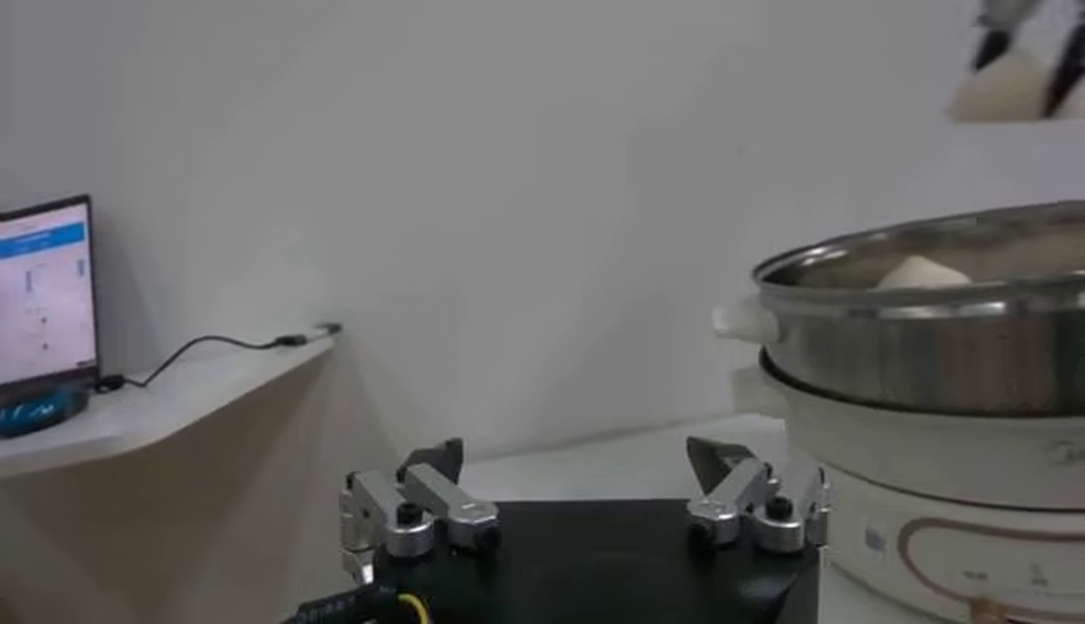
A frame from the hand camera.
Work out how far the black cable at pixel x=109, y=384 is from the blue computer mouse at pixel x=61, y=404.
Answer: roughly 143 mm
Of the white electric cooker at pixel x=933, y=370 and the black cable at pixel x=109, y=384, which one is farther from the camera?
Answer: the black cable
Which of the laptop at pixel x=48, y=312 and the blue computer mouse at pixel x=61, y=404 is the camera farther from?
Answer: the laptop
